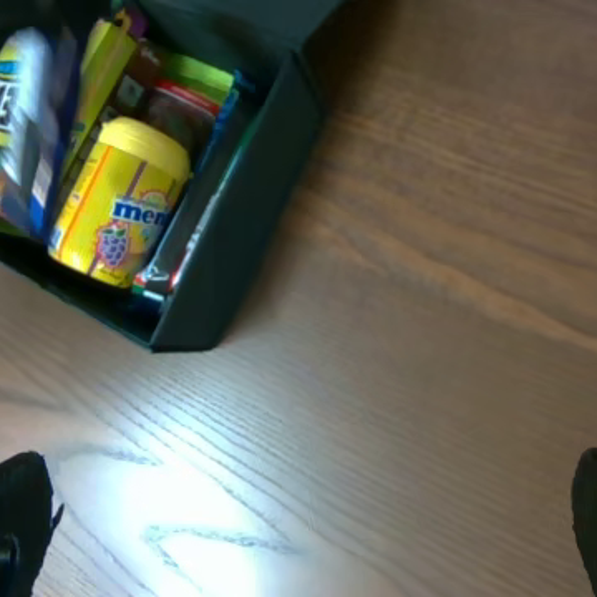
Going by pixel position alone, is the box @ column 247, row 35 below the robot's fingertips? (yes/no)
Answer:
no
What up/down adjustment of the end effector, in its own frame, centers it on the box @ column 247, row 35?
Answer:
up 7.9 cm
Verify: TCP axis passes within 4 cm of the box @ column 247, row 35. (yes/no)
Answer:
no
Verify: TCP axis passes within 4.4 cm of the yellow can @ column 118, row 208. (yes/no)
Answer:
no
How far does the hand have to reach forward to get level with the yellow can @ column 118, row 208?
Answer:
22.6 cm
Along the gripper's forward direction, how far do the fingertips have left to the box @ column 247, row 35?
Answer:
26.1 cm
